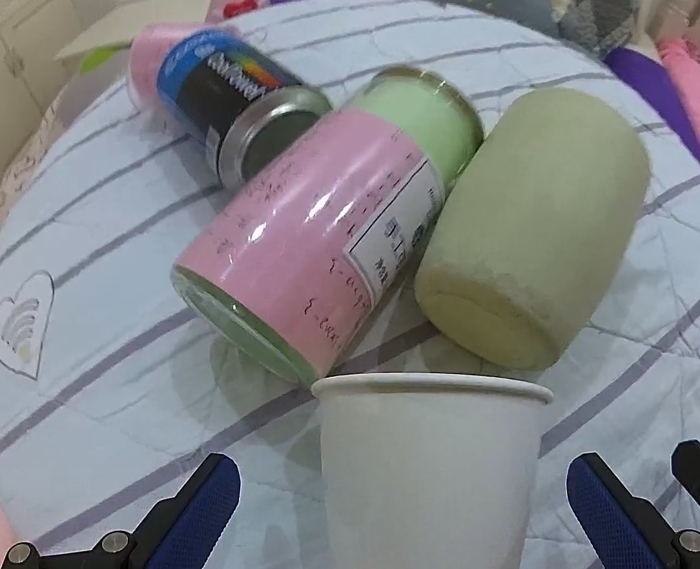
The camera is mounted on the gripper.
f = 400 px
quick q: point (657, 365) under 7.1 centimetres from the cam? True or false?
False
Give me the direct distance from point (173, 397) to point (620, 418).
19.4 centimetres
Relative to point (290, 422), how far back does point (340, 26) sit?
Point (340, 26) is farther by 15.3 centimetres.
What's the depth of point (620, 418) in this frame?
Roughly 13.6 centimetres.
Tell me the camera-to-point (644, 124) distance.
It's about 23.9 centimetres away.
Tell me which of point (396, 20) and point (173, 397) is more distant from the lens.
Point (396, 20) is deeper.
